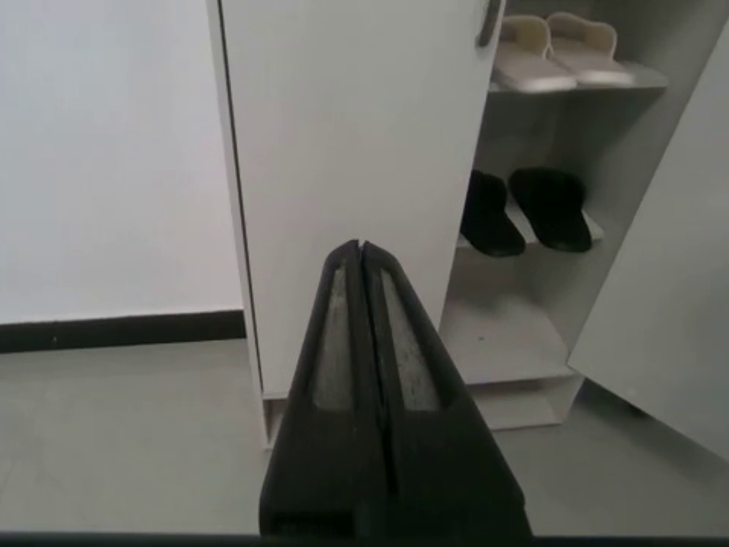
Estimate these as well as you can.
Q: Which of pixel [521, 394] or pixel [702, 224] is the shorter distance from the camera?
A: Pixel [702, 224] is nearer.
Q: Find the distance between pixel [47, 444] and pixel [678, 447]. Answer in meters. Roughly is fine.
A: Estimated: 1.00m.
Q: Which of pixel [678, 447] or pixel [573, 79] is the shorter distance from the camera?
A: The nearer one is pixel [573, 79].
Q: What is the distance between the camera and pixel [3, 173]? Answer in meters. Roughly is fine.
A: It's 0.66m away.
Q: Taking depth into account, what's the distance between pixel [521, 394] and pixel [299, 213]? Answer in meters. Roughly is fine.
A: About 0.55m.
